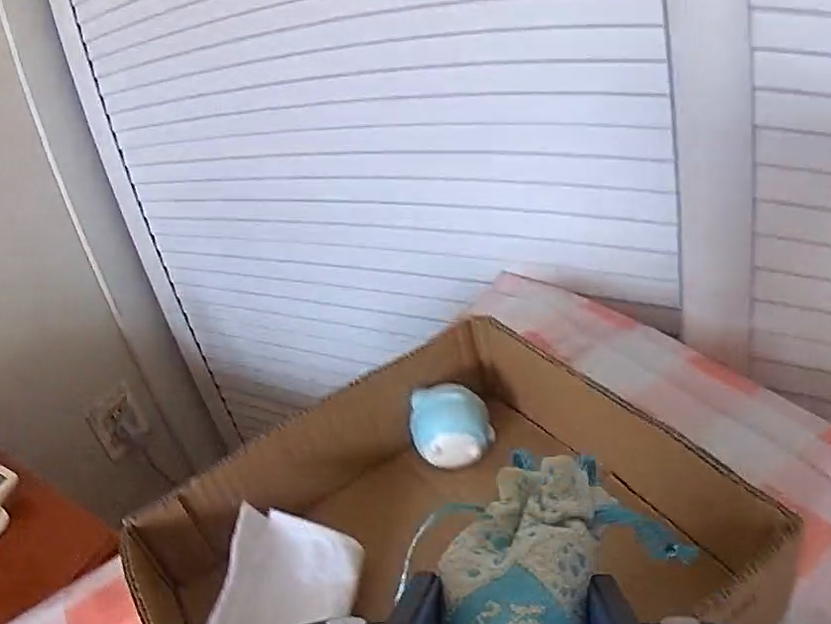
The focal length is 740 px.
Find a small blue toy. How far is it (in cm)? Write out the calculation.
Pixel: (449, 423)
Opposite edges: (441, 384), (460, 467)
Span in pixels = √((460 - 441)² + (467 - 384)²) = 85 px
Physical span ≈ 5.0 cm
Depth = focal length · physical span / span in pixels = 740 · 5.0 / 85 = 43.5 cm
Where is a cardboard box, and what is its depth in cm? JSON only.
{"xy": [344, 462], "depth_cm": 44.2}
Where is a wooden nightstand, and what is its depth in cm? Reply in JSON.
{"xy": [53, 553], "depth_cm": 53.9}
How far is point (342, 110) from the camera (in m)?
0.606
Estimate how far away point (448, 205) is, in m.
0.623
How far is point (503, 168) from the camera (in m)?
0.571
